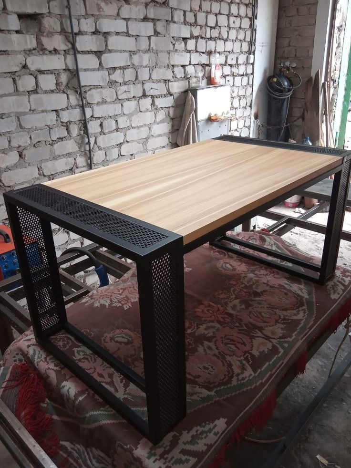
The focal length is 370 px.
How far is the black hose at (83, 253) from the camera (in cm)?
200.6
